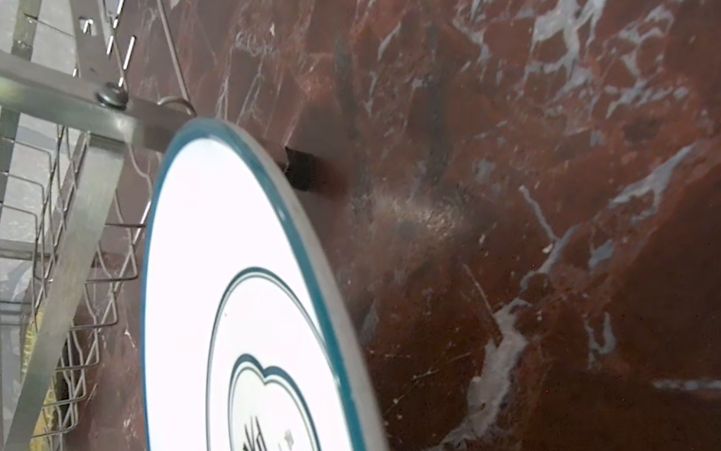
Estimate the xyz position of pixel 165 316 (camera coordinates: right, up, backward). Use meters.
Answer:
(-0.076, -0.035, -0.206)

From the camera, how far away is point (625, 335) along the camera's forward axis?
12.0 cm

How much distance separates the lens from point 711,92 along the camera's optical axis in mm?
117

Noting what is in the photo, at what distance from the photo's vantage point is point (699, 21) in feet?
0.403

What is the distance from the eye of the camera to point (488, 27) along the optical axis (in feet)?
0.570

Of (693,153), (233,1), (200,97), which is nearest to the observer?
(693,153)

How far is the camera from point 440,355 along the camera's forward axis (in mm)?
166

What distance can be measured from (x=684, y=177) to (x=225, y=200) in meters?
0.118

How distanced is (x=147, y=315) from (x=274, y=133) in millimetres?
107

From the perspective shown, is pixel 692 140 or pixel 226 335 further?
pixel 226 335

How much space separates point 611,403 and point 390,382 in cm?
8.2

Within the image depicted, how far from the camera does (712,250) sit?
11.0 centimetres

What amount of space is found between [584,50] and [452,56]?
50 mm

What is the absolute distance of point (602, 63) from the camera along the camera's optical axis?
14.0 cm

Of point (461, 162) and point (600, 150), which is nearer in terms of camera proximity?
point (600, 150)

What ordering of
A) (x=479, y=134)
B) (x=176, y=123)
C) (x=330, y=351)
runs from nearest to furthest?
(x=330, y=351) < (x=479, y=134) < (x=176, y=123)

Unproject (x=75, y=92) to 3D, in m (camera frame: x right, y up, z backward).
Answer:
(-0.095, 0.039, -0.191)

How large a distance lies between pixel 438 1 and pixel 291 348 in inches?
4.96

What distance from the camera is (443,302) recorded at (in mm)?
169

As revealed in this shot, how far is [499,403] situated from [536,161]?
67mm

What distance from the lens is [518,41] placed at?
164 mm

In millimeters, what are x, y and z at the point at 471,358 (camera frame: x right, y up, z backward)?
(35, -39, -155)

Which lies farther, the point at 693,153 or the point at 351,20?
the point at 351,20
